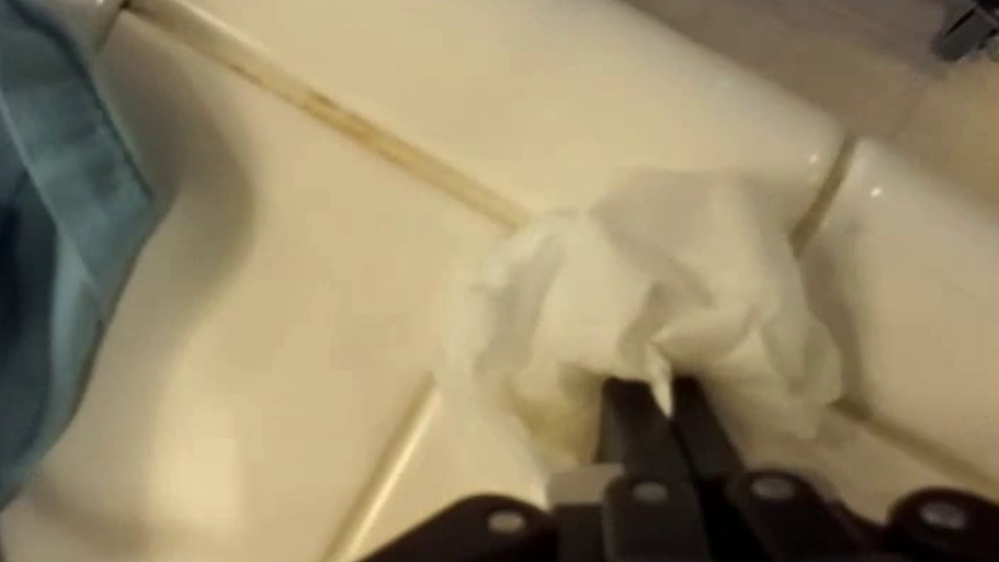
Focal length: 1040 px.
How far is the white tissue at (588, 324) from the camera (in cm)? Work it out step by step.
True size: about 5.6 cm
Opposite edges: (445, 345), (805, 293)
Size in pixels = sqrt((805 - 445)^2 + (345 - 293)^2) = 364 px
Distance from the camera = focal length * true size / size in pixels = 1040 * 5.6 / 364 = 16.0 cm
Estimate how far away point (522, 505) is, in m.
0.123
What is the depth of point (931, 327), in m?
0.174
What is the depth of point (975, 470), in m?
0.175
